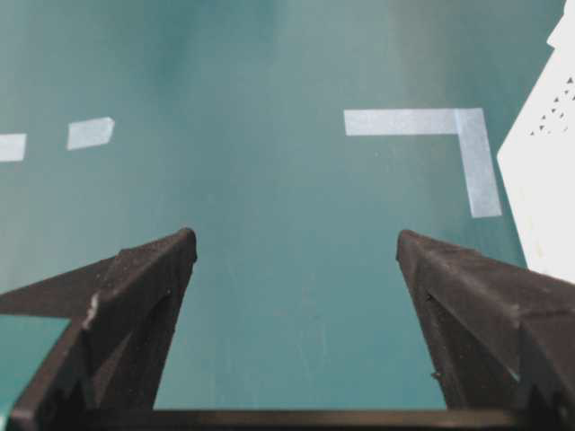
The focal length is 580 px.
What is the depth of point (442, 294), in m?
0.123
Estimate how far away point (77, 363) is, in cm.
8.6
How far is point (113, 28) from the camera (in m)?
0.378
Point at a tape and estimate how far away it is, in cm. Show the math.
Location: (94, 132)
Edge pixels: (68, 137), (113, 129)
Size in the image = sqrt((113 - 68)^2 + (137 - 129)^2) = 46 px
Physical size: about 2.7 cm
Depth = focal length * physical size / size in the image = 580 * 2.7 / 46 = 34.0 cm
